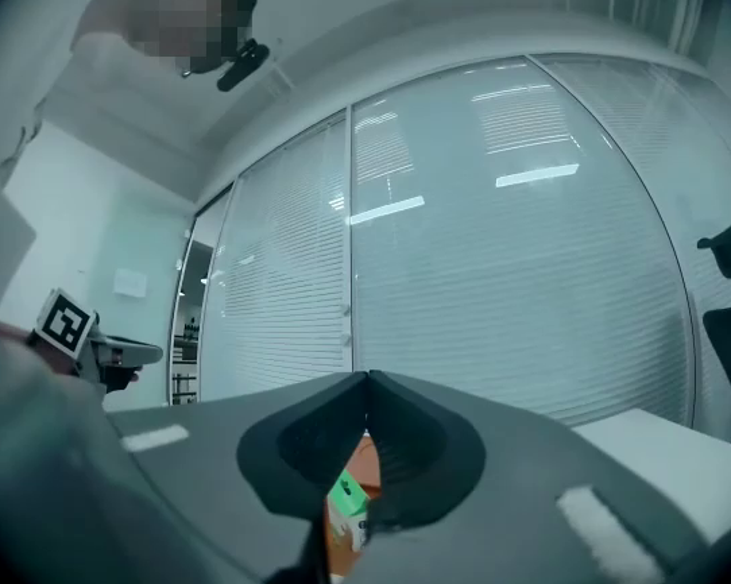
How far is pixel (287, 124) located from the spot at (360, 457)? I need it in inches. Return JSON.
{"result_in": 71.6}

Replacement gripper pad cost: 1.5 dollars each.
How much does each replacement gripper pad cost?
1.5 dollars

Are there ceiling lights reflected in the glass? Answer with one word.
Yes

Determine whether pixel (247, 201) is located at a distance greater than 100 inches from the camera. Return JSON.
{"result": false}

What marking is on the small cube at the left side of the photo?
It has a black and white square marker pattern, like a fiducial tag.

Now find how far pixel (258, 216) is from pixel (247, 201). I need it in inches. Return JSON.
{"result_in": 10.4}

I'd like to know which is nearer the camera: pixel (287, 124) or pixel (231, 165). Return JSON.
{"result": "pixel (287, 124)"}

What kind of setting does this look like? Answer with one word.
Office

